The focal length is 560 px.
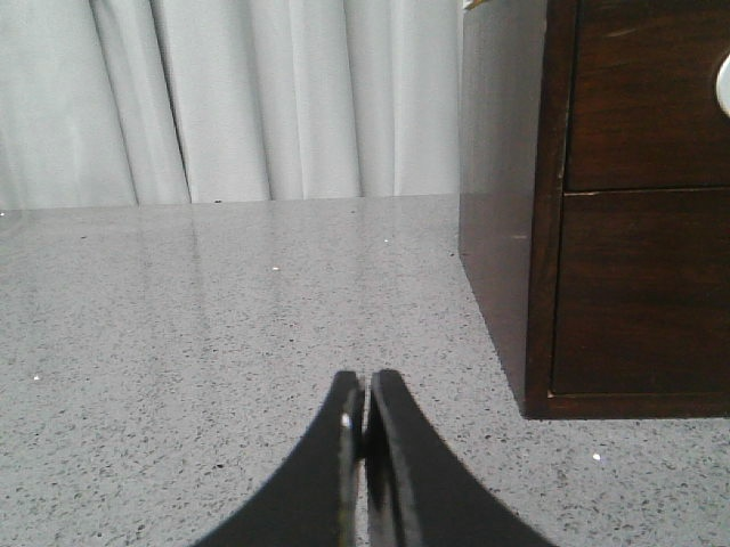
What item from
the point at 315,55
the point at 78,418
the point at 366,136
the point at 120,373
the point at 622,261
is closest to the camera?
the point at 622,261

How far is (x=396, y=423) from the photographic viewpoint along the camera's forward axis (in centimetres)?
9.0

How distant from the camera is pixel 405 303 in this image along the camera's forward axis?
422 millimetres

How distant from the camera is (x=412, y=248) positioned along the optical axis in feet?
1.782

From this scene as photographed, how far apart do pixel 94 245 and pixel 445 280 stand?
37.6cm

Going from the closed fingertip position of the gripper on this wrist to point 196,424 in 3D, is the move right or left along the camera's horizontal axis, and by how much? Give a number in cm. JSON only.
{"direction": "left", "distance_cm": 8.7}

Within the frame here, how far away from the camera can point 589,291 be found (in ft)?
0.844

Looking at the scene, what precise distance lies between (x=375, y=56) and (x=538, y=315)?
0.516 metres

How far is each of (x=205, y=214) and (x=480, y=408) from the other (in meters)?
0.493

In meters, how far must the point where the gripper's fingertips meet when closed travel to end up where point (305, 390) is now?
0.208

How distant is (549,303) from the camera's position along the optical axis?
0.853ft

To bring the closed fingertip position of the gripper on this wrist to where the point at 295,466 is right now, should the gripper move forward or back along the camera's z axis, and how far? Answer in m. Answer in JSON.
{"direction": "back", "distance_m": 0.039}

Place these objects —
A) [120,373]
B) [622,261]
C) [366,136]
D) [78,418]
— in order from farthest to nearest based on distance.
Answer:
[366,136] > [120,373] > [78,418] > [622,261]

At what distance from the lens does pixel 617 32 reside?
224 mm

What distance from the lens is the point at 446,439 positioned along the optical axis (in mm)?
271

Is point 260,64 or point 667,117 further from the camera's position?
point 260,64

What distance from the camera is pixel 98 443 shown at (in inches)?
11.06

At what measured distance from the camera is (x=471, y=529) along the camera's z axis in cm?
6.4

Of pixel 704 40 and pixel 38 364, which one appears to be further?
pixel 38 364

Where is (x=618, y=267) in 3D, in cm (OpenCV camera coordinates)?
(11.3, 0.7, 25.3)

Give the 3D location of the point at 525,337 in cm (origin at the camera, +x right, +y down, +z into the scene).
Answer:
(7.6, 4.2, 27.0)

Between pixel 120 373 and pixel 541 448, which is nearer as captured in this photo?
pixel 541 448

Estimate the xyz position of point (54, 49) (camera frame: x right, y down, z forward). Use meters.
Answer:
(-0.379, -0.245, 0.691)

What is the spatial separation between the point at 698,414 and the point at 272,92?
59.1 cm

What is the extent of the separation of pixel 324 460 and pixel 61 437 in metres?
0.264

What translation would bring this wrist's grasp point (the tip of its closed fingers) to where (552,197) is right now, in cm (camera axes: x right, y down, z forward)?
(8.1, -5.6, 12.8)

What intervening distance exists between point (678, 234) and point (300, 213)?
48.6 cm
